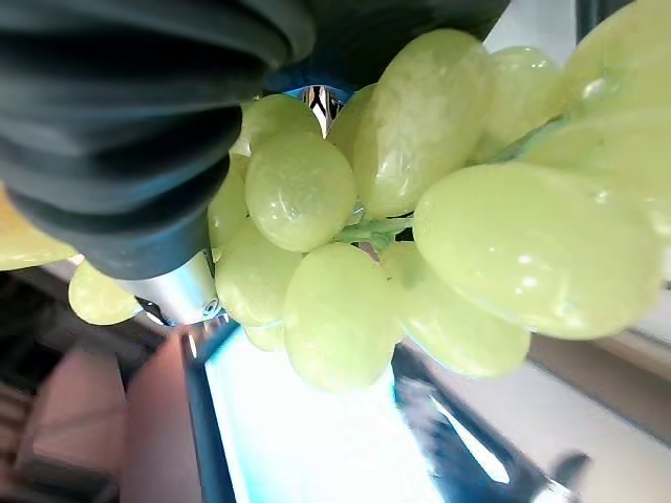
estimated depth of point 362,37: 70 millimetres.
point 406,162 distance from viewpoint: 74 millimetres.
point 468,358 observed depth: 78 millimetres.
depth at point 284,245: 82 millimetres.
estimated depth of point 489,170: 66 millimetres.
